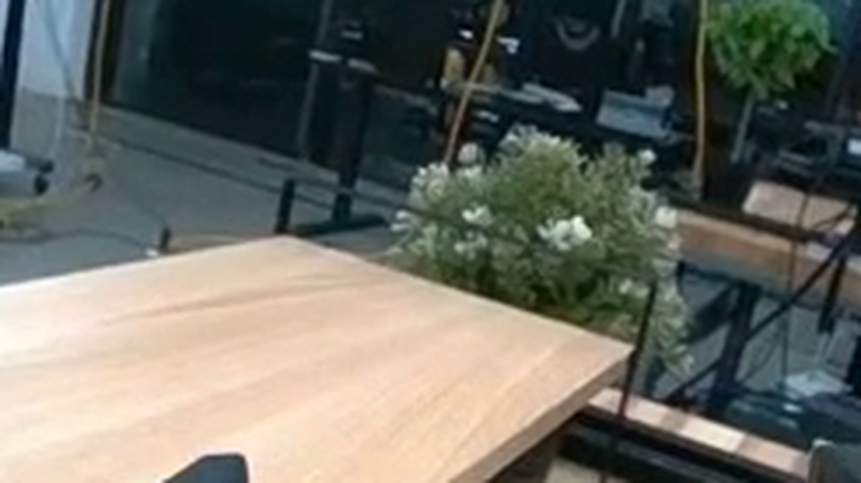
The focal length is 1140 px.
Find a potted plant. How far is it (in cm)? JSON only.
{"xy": [533, 225], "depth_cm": 63.9}
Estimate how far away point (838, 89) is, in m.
2.494
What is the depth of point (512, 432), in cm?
39.1
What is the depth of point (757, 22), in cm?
242.0
